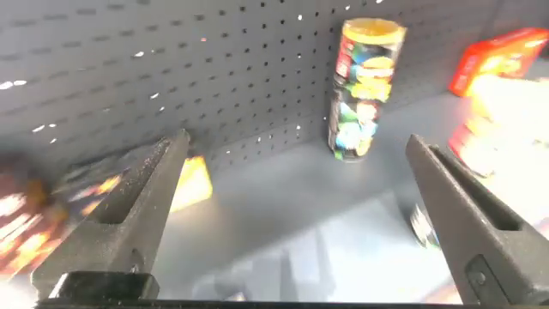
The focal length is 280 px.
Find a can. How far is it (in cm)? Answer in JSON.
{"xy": [372, 37], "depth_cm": 32.7}
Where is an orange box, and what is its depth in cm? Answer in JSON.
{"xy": [502, 56], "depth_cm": 55.1}
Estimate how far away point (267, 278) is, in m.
0.33
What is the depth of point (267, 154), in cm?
47.8
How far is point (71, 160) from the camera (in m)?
0.33
